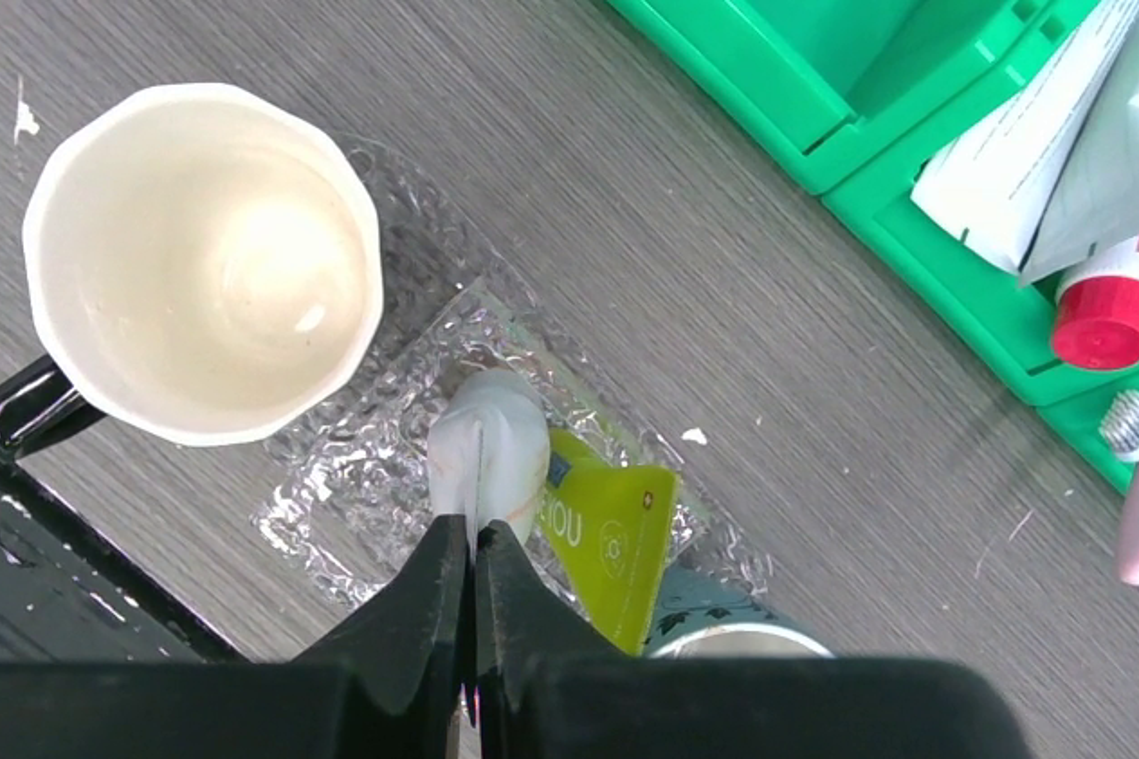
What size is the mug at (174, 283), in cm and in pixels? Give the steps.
Actual size ~ 8.1 cm
Edge pixels: (163, 87), (183, 443)
Size in pixels = sqrt((183 - 163)**2 + (443 - 87)**2) = 357 px
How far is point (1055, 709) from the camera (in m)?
0.351
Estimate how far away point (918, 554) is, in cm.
33.4
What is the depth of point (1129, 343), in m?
0.252
